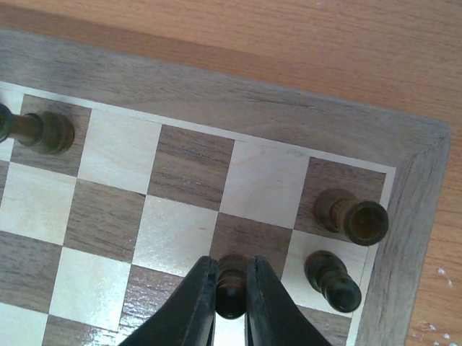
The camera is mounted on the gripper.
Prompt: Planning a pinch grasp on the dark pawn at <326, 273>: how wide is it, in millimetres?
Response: 11mm

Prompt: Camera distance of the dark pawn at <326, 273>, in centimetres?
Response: 9.8cm

